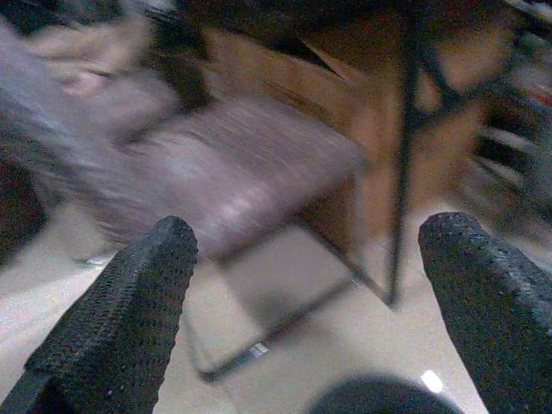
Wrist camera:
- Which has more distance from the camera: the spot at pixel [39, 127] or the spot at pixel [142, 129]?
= spot at pixel [142, 129]
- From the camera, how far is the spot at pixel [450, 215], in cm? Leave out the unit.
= 9.1
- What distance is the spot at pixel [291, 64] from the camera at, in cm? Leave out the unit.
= 83.7
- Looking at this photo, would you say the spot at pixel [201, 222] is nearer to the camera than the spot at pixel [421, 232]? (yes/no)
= No.
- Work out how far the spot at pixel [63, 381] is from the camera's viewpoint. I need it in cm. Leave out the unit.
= 5.2
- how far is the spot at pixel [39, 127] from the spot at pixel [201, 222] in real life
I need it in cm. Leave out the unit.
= 26.4
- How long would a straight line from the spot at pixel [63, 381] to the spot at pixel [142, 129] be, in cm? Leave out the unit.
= 101.8
